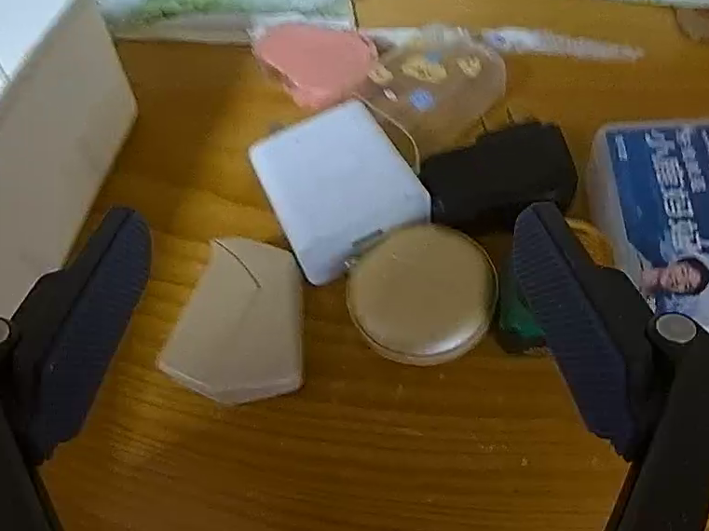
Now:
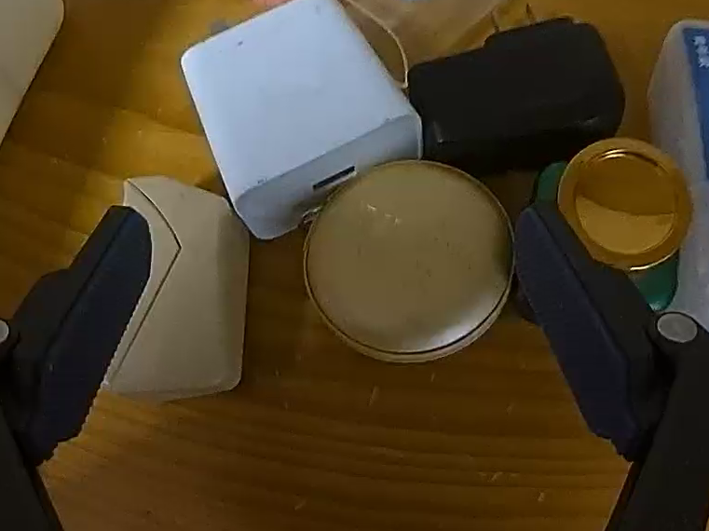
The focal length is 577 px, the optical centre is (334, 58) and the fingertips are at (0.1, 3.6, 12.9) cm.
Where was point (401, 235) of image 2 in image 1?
[417, 276]
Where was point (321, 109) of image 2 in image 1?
[358, 189]
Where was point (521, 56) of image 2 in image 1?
[501, 149]
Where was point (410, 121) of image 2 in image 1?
[422, 197]
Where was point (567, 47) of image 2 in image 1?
[536, 142]
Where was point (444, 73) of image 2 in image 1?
[446, 162]
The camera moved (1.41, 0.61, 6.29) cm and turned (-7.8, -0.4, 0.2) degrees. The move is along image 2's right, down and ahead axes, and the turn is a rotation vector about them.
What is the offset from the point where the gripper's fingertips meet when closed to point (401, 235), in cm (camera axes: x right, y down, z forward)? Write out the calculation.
In image 1: (417, 276)
Lens distortion: too large to triangulate
Estimated depth: about 13.7 cm
Right of the camera: about 1.7 cm
Down from the camera: about 4.4 cm
From the fingertips = (right, down, depth) - fingertips = (1.7, 4.4, 13.7) - (0.1, 3.6, 12.9) = (1.6, 0.8, 0.8) cm
If I closed now, would that point be between the fingertips? maybe
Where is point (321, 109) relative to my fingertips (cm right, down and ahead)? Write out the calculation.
In image 1: (358, 189)
Lens distortion: small
With the camera's turn undone = (358, 189) rotated by (7.8, 0.4, -0.2) degrees = (362, 108)
Parallax in x = 362 - 321 = 41 px
Pixels from centre = 362 - 334 = 28 px
Depth = (focal length * move right - pixels from centre * move ahead) / parallax = (577 * 1.41 - 28 * 6.29) / 41 = (813.57 - 176.12) / 41 = 637.45 / 41 = 15.5 cm
Right of the camera = (x - centre x) * depth / focal length = (321 - 334) * 15.5 / 577 = -0.3 cm
Down from the camera = (y - centre y) * depth / focal length = (109 - 58) * 15.5 / 577 = 1.4 cm
From the fingertips = (right, down, depth) - fingertips = (-0.3, 1.4, 15.5) - (0.1, 3.6, 12.9) = (-0.4, -2.2, 2.6) cm
If I closed now, would that point be between the fingertips? no
